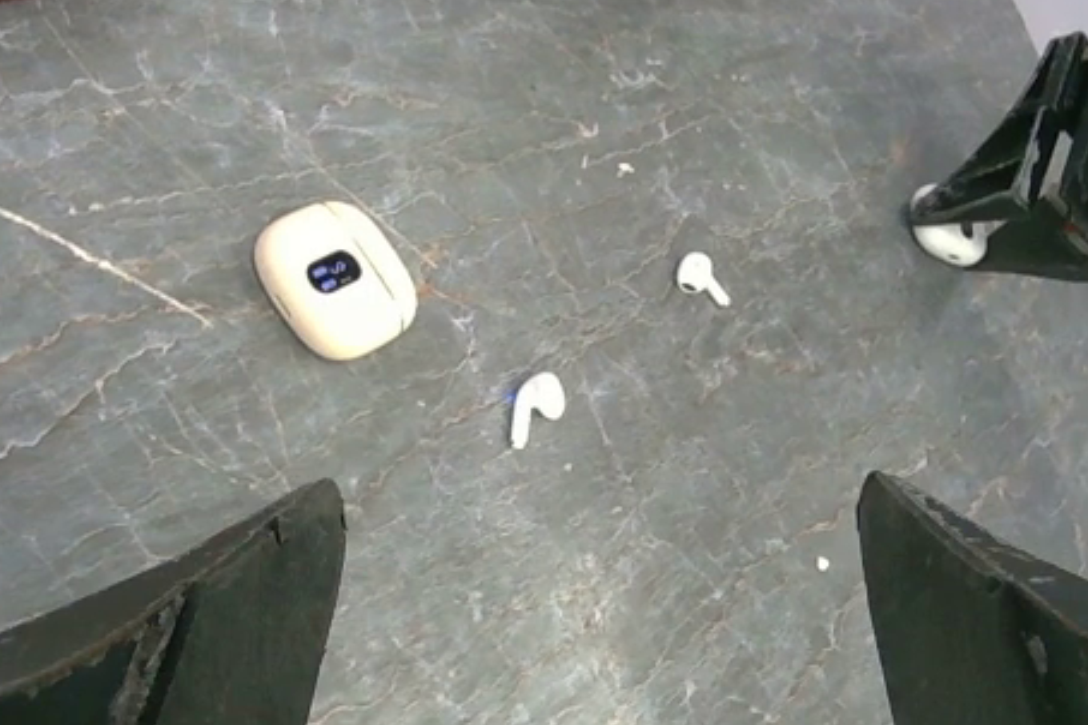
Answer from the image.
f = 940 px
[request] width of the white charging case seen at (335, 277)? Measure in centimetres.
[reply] My estimate is 4.3 centimetres.
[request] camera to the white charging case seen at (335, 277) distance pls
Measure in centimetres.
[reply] Close to 30.8 centimetres.
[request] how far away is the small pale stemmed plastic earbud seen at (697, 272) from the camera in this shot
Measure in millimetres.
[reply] It's about 430 millimetres away.
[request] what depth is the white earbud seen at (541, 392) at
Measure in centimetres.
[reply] 35.8 centimetres, roughly.
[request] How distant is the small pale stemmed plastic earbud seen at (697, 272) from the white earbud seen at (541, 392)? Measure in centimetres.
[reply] Around 11.1 centimetres.
